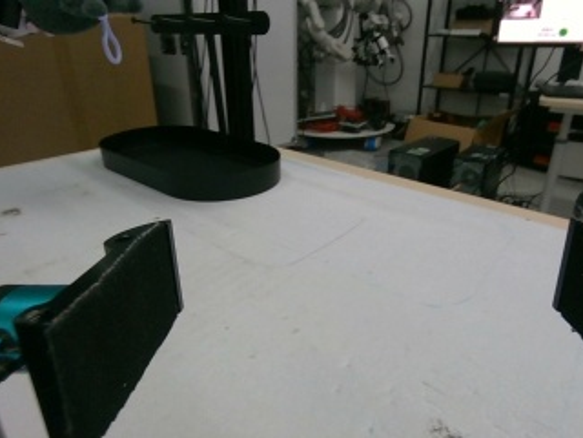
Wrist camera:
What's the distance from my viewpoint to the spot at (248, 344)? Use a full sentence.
The z-distance from the camera to the spot at (248, 344) is 9.7 inches.
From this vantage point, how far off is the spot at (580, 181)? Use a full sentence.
The depth of the spot at (580, 181) is 69.7 inches.
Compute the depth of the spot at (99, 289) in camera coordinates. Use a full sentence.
From where the picture was taken, the spot at (99, 289) is about 2.6 inches away.
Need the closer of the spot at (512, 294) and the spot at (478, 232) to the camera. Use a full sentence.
Checking the spot at (512, 294) against the spot at (478, 232), the one with less depth is the spot at (512, 294).
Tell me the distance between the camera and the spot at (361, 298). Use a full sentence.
The spot at (361, 298) appears at a camera distance of 11.1 inches.
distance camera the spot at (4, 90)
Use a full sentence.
The depth of the spot at (4, 90) is 60.0 inches.
